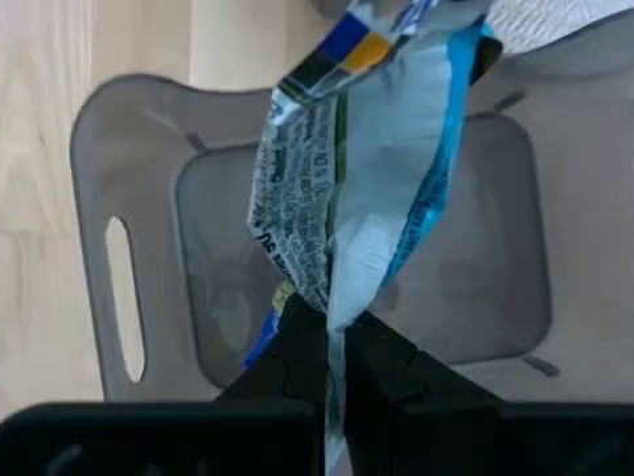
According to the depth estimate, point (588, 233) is 0.220 m from the camera.
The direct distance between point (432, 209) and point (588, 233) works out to 0.171 m.
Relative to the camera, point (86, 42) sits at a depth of 0.197 m.
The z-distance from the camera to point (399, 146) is 0.087 m.
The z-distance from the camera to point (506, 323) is 0.215 m.
